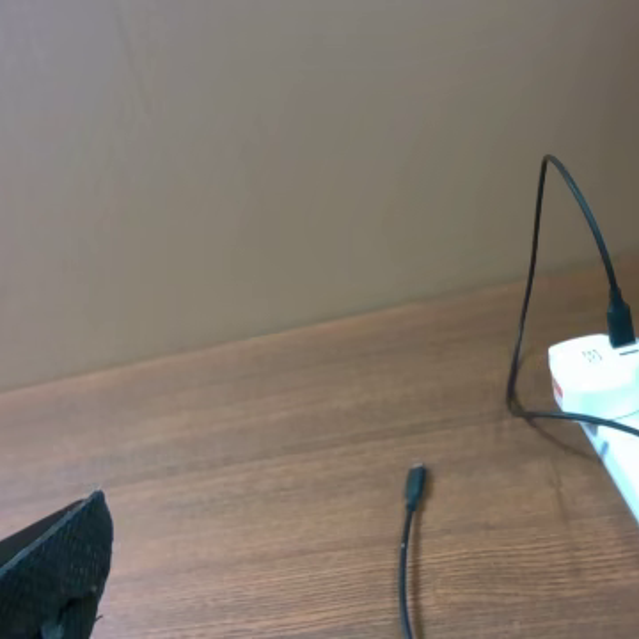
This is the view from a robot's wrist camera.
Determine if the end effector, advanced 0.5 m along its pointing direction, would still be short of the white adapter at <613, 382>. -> No
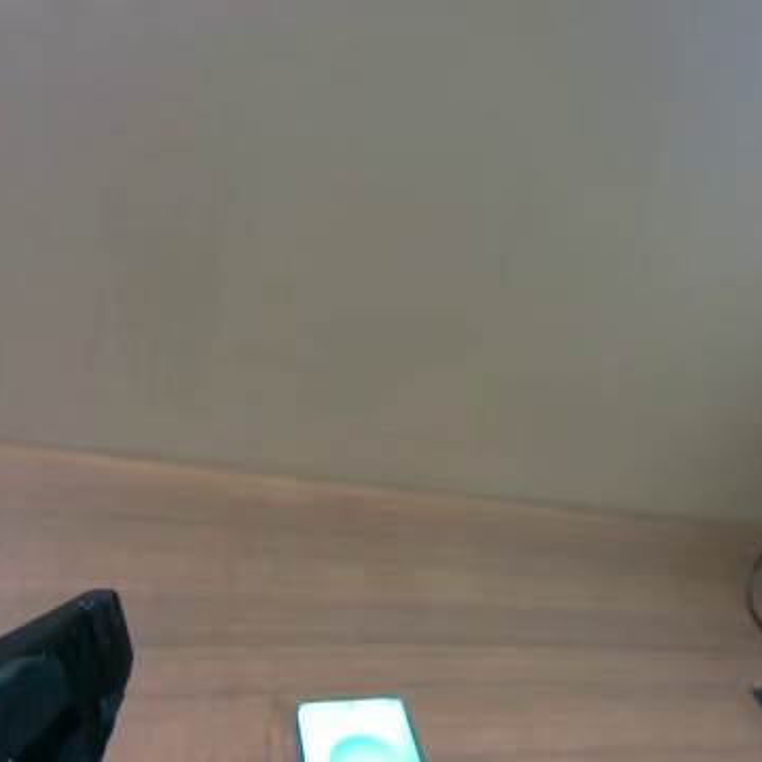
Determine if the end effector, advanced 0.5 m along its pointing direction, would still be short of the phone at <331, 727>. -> No
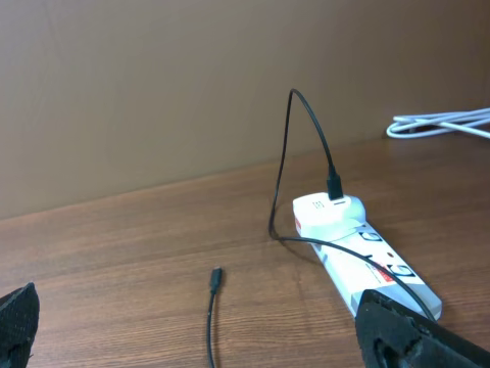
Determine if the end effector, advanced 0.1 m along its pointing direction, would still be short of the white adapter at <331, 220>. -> Yes
